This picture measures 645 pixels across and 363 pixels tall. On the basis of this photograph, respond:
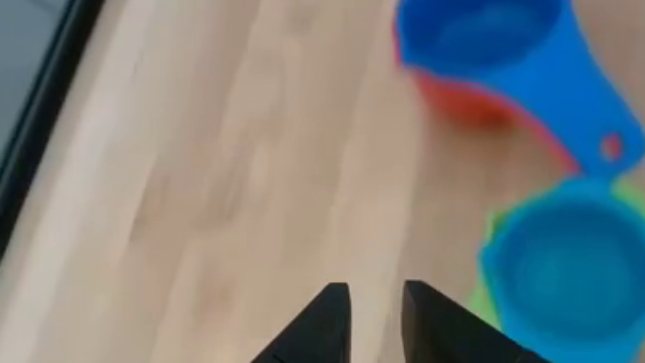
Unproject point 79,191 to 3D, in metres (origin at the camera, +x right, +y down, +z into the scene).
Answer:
(-0.177, 0.007, 0.388)

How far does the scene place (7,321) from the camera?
36.8 centimetres

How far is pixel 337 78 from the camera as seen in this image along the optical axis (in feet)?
1.119

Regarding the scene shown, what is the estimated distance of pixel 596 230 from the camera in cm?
22.3

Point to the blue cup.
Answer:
[489, 18]

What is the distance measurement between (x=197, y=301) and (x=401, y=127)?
6.27 inches

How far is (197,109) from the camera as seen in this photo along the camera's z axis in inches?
14.79

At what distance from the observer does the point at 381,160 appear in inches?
12.10

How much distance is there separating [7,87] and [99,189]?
1.876 meters

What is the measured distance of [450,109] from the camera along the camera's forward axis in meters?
0.295

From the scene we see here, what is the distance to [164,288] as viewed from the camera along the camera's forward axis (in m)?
0.330

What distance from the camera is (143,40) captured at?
424 mm

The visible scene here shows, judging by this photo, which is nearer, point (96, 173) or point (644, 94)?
point (644, 94)

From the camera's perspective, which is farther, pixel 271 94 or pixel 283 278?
pixel 271 94

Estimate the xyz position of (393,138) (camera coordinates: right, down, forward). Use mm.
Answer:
(41, -24, 310)

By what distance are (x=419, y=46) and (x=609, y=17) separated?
10.5cm

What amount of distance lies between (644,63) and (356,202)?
0.165 m
